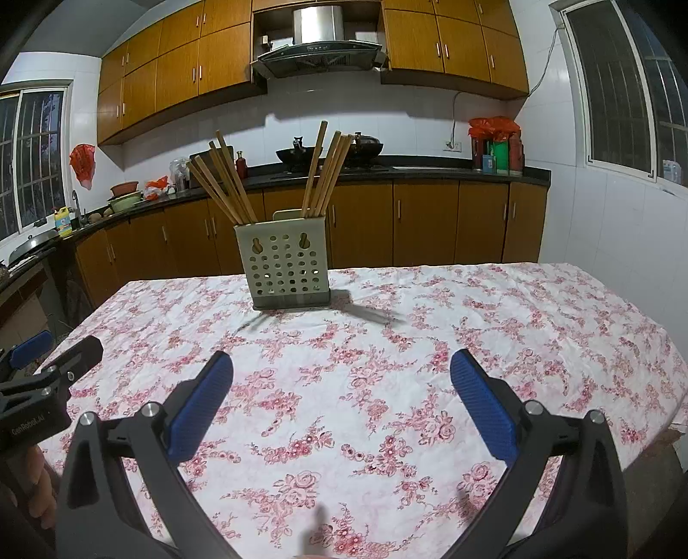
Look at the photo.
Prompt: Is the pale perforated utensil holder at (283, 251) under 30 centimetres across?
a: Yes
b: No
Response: a: Yes

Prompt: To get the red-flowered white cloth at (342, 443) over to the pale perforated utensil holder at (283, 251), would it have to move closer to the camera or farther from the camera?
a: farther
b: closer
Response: a: farther

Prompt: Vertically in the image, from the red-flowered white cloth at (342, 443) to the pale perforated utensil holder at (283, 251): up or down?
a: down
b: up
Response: b: up

